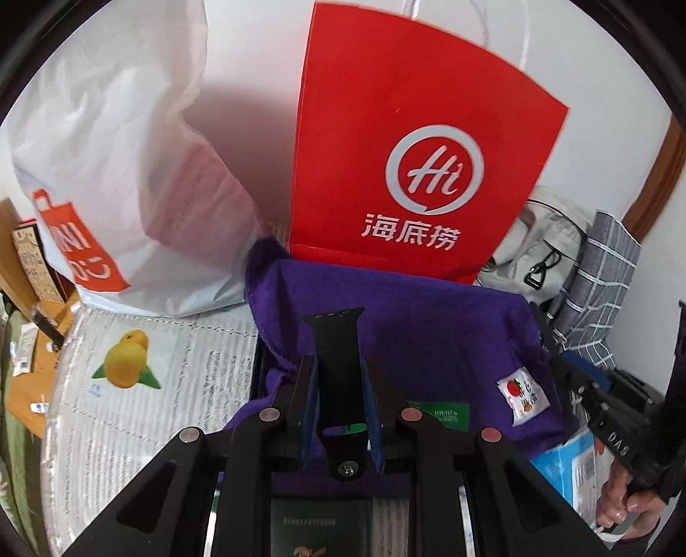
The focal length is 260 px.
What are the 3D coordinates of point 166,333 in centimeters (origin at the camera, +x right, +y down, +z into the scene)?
(-17.2, 3.6, 22.1)

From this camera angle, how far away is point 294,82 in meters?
0.205

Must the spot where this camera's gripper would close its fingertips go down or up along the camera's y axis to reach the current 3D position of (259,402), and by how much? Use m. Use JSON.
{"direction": "down", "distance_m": 0.038}

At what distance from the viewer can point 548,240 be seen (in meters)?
0.250

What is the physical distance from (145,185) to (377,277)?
224 millimetres

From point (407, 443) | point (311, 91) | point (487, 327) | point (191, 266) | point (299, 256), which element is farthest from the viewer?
point (487, 327)

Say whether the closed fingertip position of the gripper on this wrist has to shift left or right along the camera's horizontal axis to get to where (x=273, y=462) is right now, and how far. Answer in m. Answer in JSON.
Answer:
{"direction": "left", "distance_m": 0.019}

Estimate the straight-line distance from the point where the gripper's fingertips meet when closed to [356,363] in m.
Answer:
0.017

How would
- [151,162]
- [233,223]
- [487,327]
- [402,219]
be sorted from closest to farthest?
[151,162] < [233,223] < [402,219] < [487,327]

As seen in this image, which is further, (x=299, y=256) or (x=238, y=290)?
(x=299, y=256)

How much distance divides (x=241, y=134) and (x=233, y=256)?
15.5 centimetres

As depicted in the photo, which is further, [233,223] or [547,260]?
[547,260]

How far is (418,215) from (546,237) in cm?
19.2

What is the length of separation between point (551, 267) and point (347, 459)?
34.6 centimetres

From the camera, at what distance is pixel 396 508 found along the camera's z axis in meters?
0.167

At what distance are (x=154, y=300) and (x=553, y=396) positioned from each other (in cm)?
43.5

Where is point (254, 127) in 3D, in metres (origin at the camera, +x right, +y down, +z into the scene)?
(-0.095, -0.193, 0.242)

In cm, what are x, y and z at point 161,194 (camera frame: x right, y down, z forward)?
(-10.4, -6.0, 12.0)

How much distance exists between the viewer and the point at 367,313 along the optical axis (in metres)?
0.273

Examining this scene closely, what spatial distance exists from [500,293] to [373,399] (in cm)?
29.2

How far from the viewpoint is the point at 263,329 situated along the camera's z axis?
8.38 inches

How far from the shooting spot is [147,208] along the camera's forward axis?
113mm

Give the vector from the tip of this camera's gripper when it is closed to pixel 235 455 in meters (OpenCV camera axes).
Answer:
(-0.027, 0.006, -0.074)

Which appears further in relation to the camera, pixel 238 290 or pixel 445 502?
pixel 238 290

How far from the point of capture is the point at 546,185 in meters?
0.296

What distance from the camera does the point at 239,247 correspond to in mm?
224

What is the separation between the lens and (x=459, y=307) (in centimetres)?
29.4
